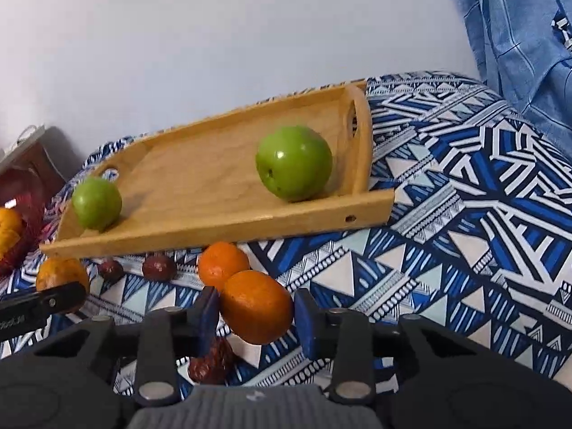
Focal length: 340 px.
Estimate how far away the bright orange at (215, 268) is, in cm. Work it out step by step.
Physical span ≈ 3.4 cm
Edges: (201, 279), (240, 249)
Span in the image = sqrt((240 - 201)^2 + (279 - 249)^2) = 49 px
Distance from the camera = focal length * physical span / span in the image = 340 * 3.4 / 49 = 23.6 cm
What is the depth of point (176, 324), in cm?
9.5
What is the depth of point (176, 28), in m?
0.554
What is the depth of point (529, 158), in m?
0.236
